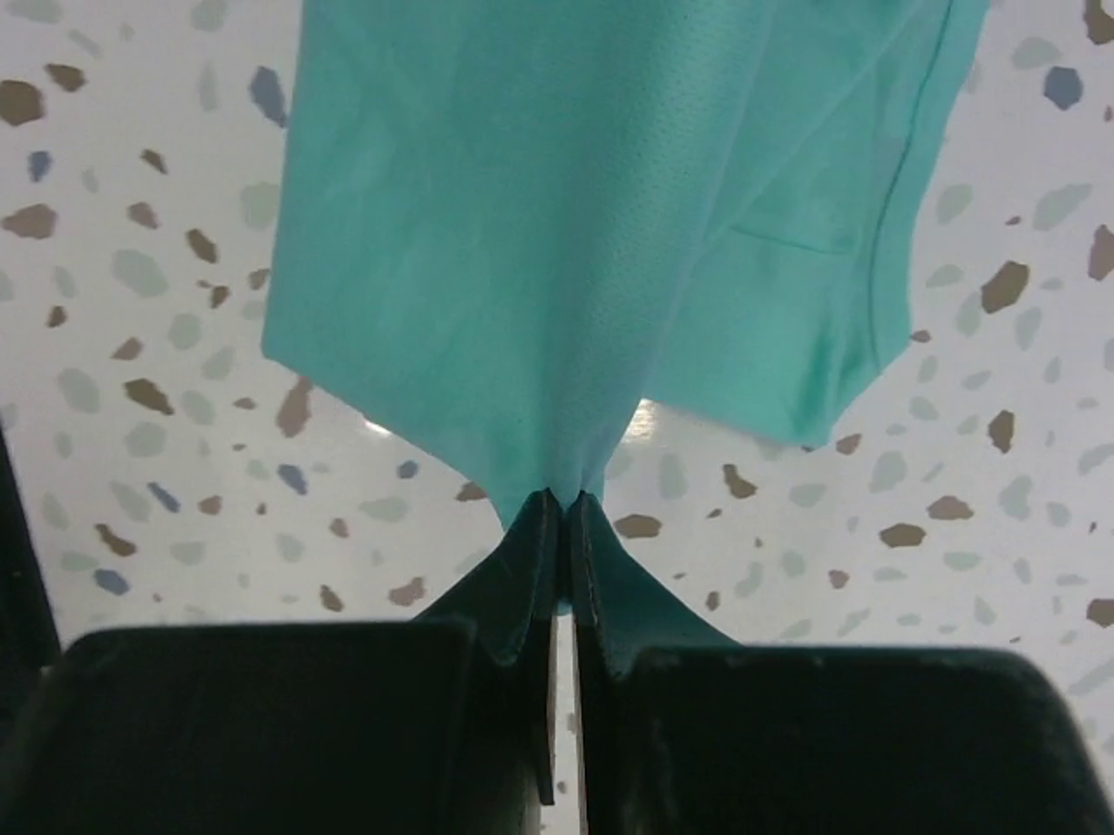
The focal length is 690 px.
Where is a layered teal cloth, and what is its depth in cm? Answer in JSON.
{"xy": [651, 146], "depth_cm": 13.7}
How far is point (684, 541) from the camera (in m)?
0.305
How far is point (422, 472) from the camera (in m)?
0.291
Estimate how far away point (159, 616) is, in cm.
31.6
